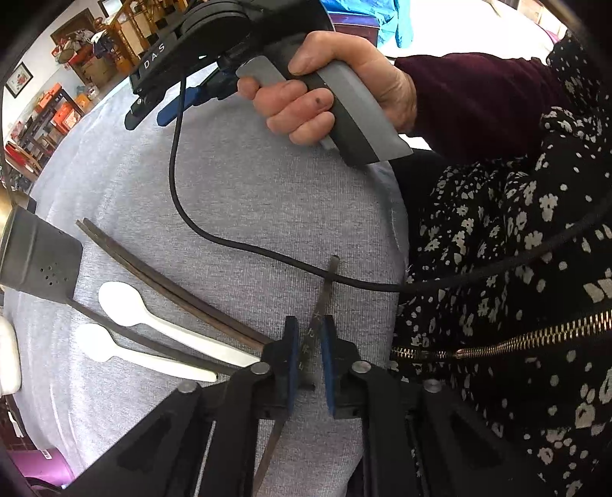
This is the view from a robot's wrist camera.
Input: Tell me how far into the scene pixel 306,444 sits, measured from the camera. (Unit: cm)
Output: 10.7 centimeters.
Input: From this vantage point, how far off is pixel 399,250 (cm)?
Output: 15.4 centimeters.
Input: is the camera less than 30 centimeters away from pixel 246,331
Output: Yes.
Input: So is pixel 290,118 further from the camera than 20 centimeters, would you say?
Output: No.
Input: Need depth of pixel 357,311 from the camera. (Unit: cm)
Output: 13.8 centimeters.
